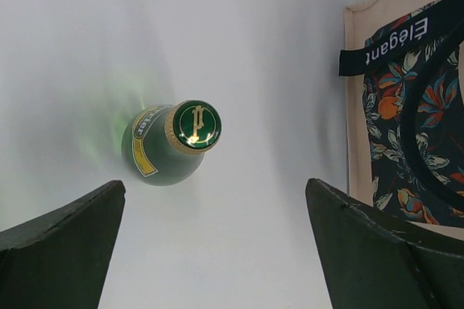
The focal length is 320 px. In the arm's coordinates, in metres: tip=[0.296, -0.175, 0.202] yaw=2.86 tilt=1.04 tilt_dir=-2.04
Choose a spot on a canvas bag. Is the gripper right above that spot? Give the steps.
Canvas bag: at (434, 128)
Going straight down, the gripper lands at: (159, 188)
Gap right in the picture: about 0.246 m
Gap up in the picture: about 0.057 m
Picture right, in the arm's axes = (cos(yaw), sin(yaw)) = (cos(2.86), sin(2.86)) = (-0.961, 0.278)
Picture up, in the arm's axes = (-sin(yaw), cos(yaw)) = (-0.278, -0.961)
Move = gap right * picture right + gap up * picture up = 0.246 * (-0.961, 0.278) + 0.057 * (-0.278, -0.961) = (-0.252, 0.014) m
Goal = tip + move = (0.296, -0.175) + (-0.252, 0.014) = (0.044, -0.161) m
Length of the move = sqrt((-0.252)^2 + 0.014^2) = 0.252 m
Lined up (within 0.02 m)? 0.252 >= 0.02, so no
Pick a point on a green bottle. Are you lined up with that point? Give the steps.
Green bottle: at (163, 150)
Going straight down, the gripper lands at: (159, 188)
Gap right in the picture: about -0.018 m
Gap up in the picture: about 0.022 m
Picture right, in the arm's axes = (cos(yaw), sin(yaw)) = (cos(2.86), sin(2.86)) = (-0.961, 0.278)
Picture up, in the arm's axes = (-sin(yaw), cos(yaw)) = (-0.278, -0.961)
Move = gap right * picture right + gap up * picture up = -0.018 * (-0.961, 0.278) + 0.022 * (-0.278, -0.961) = (0.011, -0.026) m
Goal = tip + move = (0.296, -0.175) + (0.011, -0.026) = (0.307, -0.201) m
Length of the move = sqrt(0.011^2 + (-0.026)^2) = 0.028 m
Lined up (within 0.02 m)? 0.028 >= 0.02, so no
